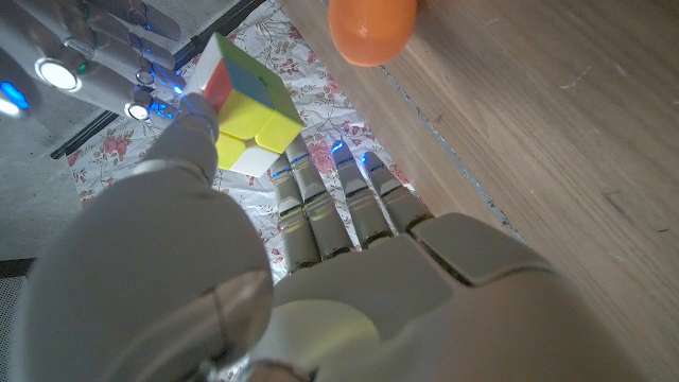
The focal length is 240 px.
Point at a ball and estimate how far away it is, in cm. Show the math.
Location: (370, 30)
Edges: (331, 33), (411, 33)
Apparent span = 411 - 331 = 80 px
Physical span ≈ 6.5 cm
Depth = focal length · physical span / apparent span = 240 · 6.5 / 80 = 19.5 cm
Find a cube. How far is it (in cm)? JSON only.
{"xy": [246, 111], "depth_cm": 12.5}
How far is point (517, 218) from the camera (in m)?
0.255
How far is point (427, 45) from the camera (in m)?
0.222
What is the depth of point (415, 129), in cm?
35.6
